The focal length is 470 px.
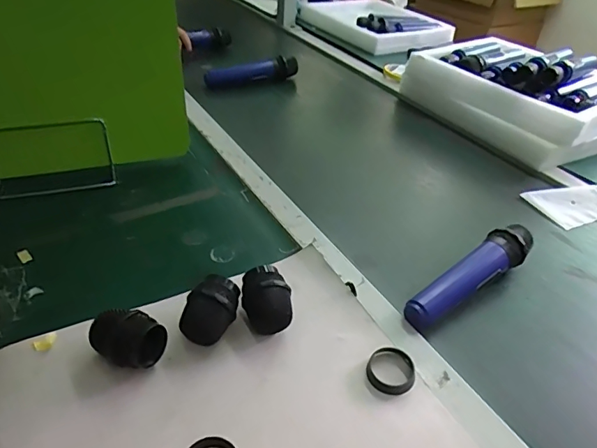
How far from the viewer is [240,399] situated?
403mm

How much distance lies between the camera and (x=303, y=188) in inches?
45.62

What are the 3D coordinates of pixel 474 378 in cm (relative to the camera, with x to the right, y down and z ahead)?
(19.1, 16.7, 50.7)

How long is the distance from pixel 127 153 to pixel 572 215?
74.9cm

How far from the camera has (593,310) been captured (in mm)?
539

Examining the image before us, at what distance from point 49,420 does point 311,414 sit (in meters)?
0.213

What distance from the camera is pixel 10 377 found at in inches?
16.09

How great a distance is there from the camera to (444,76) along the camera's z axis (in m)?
0.839

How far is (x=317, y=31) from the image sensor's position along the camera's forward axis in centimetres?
135.9

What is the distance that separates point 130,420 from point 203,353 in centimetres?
8.6

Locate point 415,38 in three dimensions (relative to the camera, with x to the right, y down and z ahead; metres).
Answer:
(0.310, -0.491, 1.244)

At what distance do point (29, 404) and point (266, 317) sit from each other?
0.695ft

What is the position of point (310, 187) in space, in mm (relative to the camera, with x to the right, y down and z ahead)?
(30, -91, 1166)

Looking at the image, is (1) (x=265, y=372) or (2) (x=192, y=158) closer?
(1) (x=265, y=372)

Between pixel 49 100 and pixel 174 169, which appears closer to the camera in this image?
pixel 49 100

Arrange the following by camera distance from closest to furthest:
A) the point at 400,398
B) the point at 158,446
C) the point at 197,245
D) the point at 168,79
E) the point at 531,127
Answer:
1. the point at 158,446
2. the point at 400,398
3. the point at 197,245
4. the point at 168,79
5. the point at 531,127

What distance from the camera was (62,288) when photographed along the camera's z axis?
0.509 m

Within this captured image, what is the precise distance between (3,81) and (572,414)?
71.8cm

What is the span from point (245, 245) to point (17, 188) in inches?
14.04

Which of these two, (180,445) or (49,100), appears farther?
(49,100)

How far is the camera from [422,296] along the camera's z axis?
0.484 metres

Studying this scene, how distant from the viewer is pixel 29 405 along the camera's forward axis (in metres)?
0.389

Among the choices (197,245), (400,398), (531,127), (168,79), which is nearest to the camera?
(400,398)
